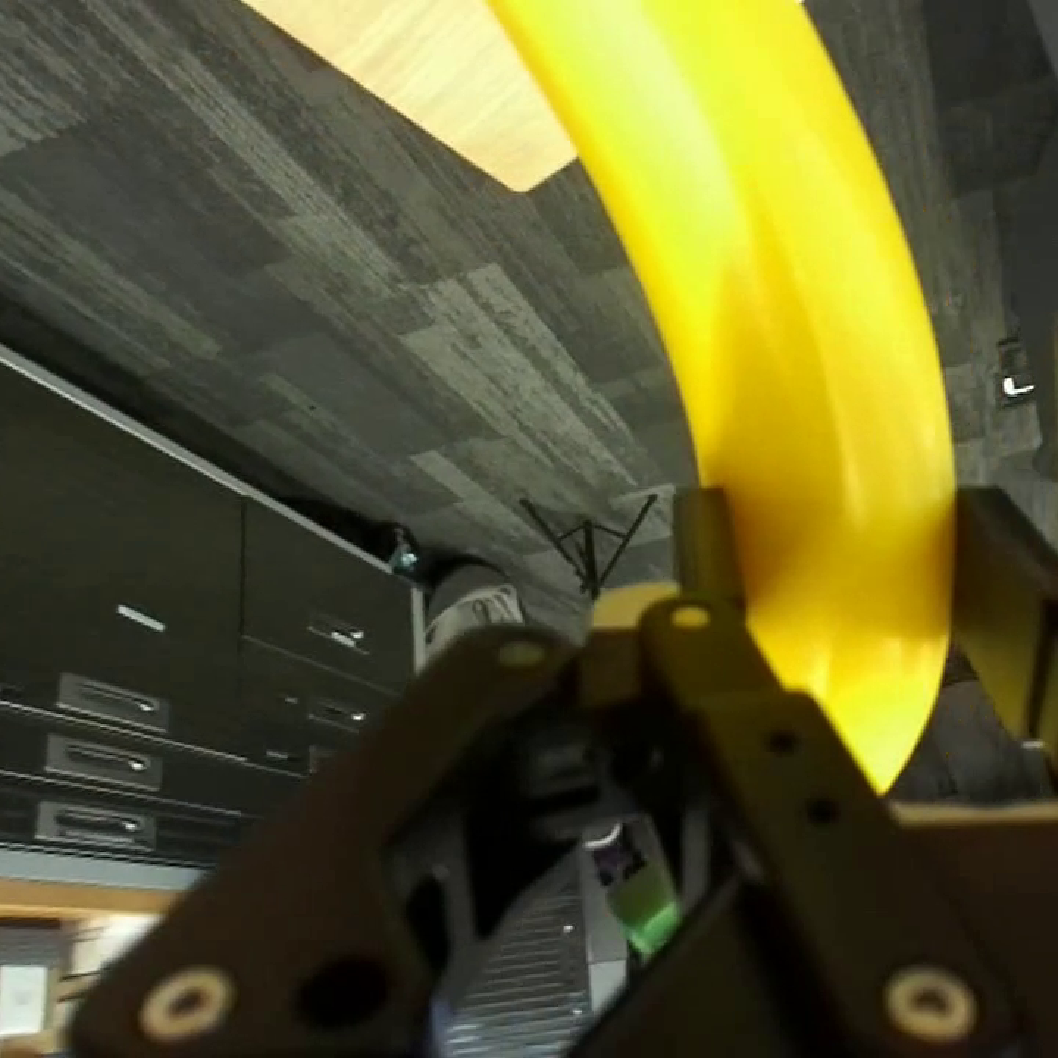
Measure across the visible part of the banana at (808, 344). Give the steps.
Real span ≈ 3.5 cm
Endpoints: (682, 397), (923, 298)
Span in pixels = √((923 − 682)² + (397 − 298)²) = 261 px
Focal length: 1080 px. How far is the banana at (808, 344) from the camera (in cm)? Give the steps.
Distance from the camera = focal length × real span ÷ span in pixels = 1080 × 3.5 ÷ 261 = 14.5 cm
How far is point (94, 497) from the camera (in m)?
1.716
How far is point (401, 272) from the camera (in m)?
1.754
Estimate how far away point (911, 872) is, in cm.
7.9
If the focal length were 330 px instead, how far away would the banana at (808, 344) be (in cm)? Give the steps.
Distance from the camera = focal length × real span ÷ span in pixels = 330 × 3.5 ÷ 261 = 4.4 cm
